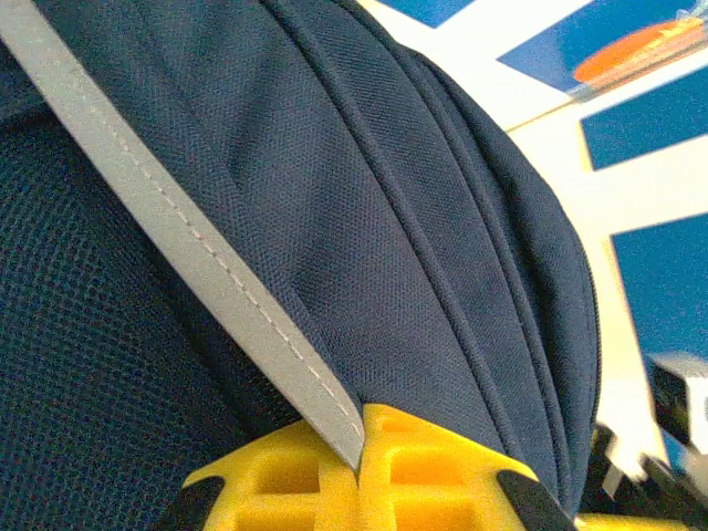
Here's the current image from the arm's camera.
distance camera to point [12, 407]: 0.080m
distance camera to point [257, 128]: 0.105m
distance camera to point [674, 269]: 0.677m
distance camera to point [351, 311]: 0.102m
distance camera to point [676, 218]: 0.670m
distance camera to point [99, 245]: 0.083m
